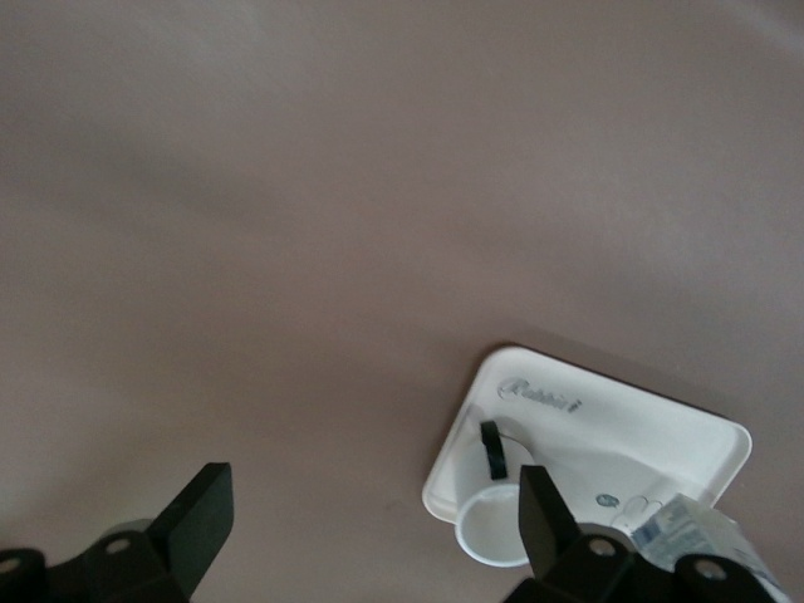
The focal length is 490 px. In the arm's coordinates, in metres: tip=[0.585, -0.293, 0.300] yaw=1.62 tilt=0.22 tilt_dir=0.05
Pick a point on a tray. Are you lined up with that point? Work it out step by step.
Tray: pixel (603, 421)
Spot straight below the gripper: (393, 274)
Offset right in the image ≈ 0.213 m
Offset up in the image ≈ -0.162 m
Image right, in the arm's axes = (cos(yaw), sin(yaw)) = (cos(1.62), sin(1.62)) = (-0.049, 0.999)
Image up, in the arm's axes = (-sin(yaw), cos(yaw)) = (-0.999, -0.049)
Move = offset right × image right + offset up × image up = 0.213 × (-0.049, 0.999) + (-0.162) × (-0.999, -0.049) = (0.151, 0.221) m
Goal = tip + move = (0.585, -0.293) + (0.151, 0.221) = (0.736, -0.072) m
Length of the move = √(0.151² + 0.221²) = 0.268 m
Lined up (within 0.02 m)? 0.268 ≥ 0.02, so no
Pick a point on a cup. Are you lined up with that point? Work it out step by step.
Cup: pixel (495, 534)
Spot straight below the gripper: (393, 274)
Offset right in the image ≈ 0.090 m
Offset up in the image ≈ -0.231 m
Image right, in the arm's axes = (cos(yaw), sin(yaw)) = (cos(1.62), sin(1.62)) = (-0.049, 0.999)
Image up, in the arm's axes = (-sin(yaw), cos(yaw)) = (-0.999, -0.049)
Move = offset right × image right + offset up × image up = 0.090 × (-0.049, 0.999) + (-0.231) × (-0.999, -0.049) = (0.226, 0.101) m
Goal = tip + move = (0.585, -0.293) + (0.226, 0.101) = (0.811, -0.192) m
Length of the move = √(0.226² + 0.101²) = 0.248 m
Lined up (within 0.02 m)? 0.248 ≥ 0.02, so no
